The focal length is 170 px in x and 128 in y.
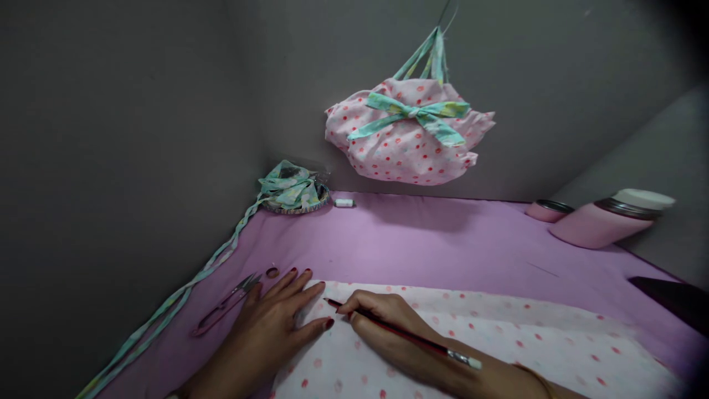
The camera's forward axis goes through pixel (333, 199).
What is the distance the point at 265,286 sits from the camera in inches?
10.30

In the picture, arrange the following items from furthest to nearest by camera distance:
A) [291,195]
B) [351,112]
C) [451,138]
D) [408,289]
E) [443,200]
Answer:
1. [443,200]
2. [291,195]
3. [351,112]
4. [408,289]
5. [451,138]

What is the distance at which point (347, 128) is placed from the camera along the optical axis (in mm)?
300

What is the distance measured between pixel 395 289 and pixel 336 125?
0.365 meters

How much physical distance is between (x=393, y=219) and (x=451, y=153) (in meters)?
0.223

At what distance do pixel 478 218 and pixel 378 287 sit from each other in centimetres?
36.5

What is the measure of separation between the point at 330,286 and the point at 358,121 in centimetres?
35.6

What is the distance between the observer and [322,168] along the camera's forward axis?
469mm

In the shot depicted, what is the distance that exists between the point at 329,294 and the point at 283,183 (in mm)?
314

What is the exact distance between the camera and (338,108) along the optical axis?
0.295m

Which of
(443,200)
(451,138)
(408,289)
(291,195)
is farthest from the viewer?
(443,200)

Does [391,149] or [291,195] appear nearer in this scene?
[391,149]

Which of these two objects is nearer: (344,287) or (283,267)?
(344,287)

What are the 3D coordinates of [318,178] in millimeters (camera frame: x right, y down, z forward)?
(-42, -76, 473)

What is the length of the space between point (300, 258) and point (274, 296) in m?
0.090

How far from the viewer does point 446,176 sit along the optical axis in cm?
29.6

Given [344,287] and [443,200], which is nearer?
[344,287]

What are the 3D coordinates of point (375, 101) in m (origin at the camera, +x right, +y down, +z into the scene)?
(0.060, -0.186, 0.246)

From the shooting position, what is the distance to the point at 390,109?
9.83 inches

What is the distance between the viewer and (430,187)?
52.7 cm

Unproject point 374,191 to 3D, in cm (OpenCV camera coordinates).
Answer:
(12.6, -3.3, 53.3)

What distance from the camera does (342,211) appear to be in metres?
0.438

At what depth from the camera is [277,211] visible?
15.67 inches
